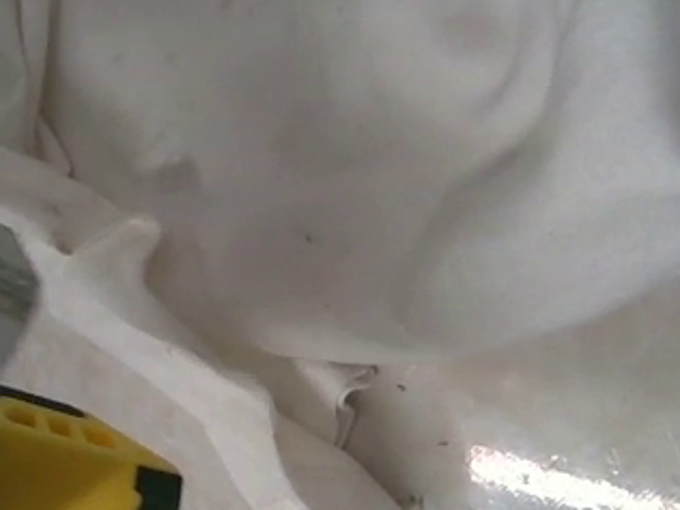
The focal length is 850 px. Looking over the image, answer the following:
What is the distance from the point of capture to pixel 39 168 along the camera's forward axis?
33.0 cm

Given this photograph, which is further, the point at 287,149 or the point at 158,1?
the point at 158,1

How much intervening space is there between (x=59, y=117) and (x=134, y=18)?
71mm

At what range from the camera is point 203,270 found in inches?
12.40

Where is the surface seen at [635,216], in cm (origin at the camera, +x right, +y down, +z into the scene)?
(5.5, -0.7, 16.5)

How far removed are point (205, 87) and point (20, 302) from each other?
0.166 metres

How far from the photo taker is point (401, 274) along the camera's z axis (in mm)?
251

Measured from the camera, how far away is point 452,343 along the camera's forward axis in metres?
0.231

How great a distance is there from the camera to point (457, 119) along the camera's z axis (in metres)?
0.236

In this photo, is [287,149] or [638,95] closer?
[638,95]

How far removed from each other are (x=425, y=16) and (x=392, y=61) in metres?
0.016

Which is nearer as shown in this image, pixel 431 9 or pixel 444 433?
pixel 431 9

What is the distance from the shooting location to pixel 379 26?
0.806 feet

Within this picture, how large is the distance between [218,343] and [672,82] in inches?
7.72

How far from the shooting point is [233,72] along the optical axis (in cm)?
28.8

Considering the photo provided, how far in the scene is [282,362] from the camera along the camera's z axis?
0.289 meters

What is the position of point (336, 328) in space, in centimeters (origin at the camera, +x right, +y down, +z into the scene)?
(-0.1, 2.3, 26.9)

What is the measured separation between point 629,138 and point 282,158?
142 mm

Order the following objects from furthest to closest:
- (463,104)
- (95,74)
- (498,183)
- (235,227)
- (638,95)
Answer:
(95,74) > (235,227) > (463,104) > (498,183) > (638,95)

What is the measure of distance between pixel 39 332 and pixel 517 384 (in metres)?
0.258

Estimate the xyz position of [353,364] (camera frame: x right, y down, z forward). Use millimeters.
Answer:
(4, 34, 270)

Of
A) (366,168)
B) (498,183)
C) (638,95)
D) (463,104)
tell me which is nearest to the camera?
(638,95)

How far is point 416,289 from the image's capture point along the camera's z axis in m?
0.243
